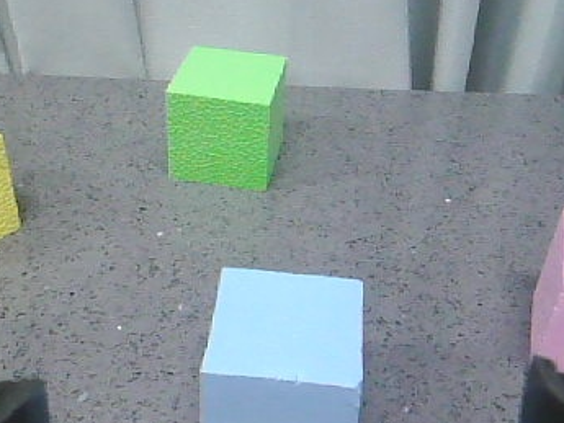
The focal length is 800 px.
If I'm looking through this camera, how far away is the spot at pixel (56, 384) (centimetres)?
~35.6 cm
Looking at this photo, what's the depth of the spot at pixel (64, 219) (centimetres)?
~45.4 cm
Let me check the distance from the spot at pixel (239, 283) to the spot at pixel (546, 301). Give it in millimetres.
~148 mm
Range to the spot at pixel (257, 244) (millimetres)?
~445 mm
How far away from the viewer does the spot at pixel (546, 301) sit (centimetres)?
~37.2 cm
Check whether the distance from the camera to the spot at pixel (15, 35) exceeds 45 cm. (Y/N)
Y
